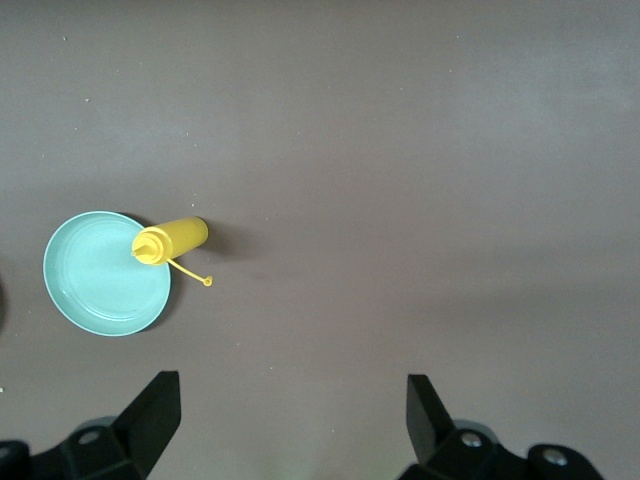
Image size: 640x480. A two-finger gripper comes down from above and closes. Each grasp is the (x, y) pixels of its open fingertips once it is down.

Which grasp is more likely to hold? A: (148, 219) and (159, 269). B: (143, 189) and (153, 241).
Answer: A

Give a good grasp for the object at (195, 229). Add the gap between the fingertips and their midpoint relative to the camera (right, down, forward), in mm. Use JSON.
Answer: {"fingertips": [[148, 218], [170, 268]], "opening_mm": 68, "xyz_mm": [-201, 3, 476]}

